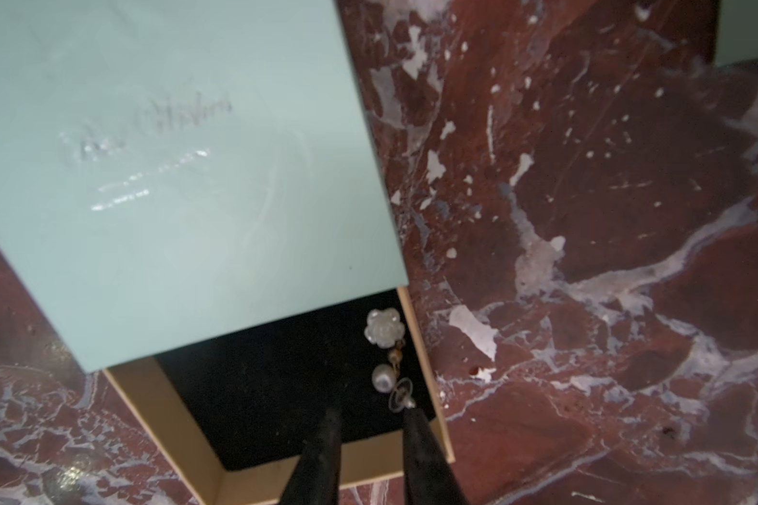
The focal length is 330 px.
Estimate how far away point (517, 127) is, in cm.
10.2
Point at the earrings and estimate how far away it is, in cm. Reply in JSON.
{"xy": [385, 341], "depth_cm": 9.7}
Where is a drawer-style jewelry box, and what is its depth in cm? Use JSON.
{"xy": [157, 145], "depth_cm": 7.0}
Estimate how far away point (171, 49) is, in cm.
6.4
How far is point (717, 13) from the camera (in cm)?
9.2
